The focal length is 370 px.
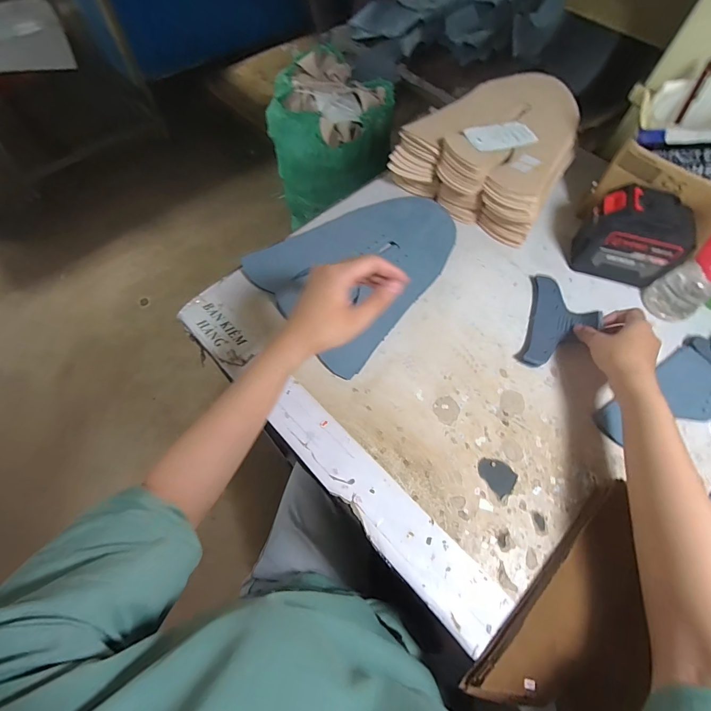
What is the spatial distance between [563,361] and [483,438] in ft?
0.514

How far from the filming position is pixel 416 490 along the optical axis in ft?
1.306

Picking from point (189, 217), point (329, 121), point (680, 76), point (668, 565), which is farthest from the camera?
point (189, 217)

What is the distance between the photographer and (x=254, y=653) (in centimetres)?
21.4

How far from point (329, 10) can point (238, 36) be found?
0.609 m

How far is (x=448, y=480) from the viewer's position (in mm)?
403

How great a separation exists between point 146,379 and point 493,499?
1.551 meters

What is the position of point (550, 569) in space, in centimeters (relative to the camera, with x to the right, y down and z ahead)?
(18.7, 20.6, 35.7)

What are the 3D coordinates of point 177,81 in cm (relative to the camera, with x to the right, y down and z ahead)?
(-94.6, -146.1, 197.8)

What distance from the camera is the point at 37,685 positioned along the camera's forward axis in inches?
6.69

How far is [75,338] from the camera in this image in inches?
55.67

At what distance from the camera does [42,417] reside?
1.483 metres

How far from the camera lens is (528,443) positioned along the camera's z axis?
42.5cm

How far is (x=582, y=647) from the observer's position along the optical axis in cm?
32.1

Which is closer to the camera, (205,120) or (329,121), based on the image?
(329,121)

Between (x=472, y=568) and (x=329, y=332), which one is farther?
(x=472, y=568)

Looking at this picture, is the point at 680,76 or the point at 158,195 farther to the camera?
the point at 158,195

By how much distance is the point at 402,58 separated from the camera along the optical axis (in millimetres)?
1133

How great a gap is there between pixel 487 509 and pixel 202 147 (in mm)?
2296

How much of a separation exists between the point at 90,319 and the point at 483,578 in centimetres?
159.9

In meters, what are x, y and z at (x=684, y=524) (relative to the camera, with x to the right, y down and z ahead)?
(0.257, 0.133, 0.291)

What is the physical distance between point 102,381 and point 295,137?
1193 millimetres

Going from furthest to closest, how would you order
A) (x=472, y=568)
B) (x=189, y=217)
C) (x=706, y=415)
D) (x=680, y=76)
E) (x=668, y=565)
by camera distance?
(x=189, y=217) > (x=680, y=76) > (x=706, y=415) > (x=472, y=568) > (x=668, y=565)
